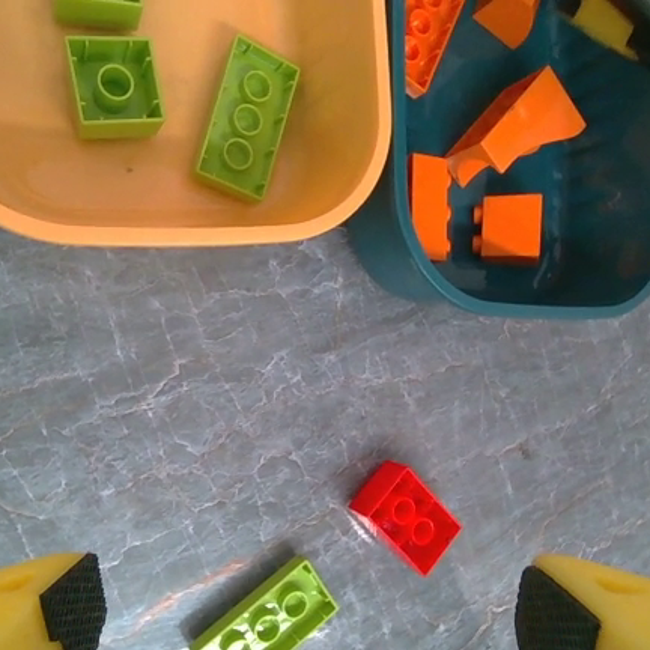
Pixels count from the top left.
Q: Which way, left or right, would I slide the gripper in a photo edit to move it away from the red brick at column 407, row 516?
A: left
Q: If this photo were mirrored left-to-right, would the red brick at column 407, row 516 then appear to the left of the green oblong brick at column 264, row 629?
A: yes
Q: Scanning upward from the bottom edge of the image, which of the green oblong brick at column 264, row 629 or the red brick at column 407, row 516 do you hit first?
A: the green oblong brick
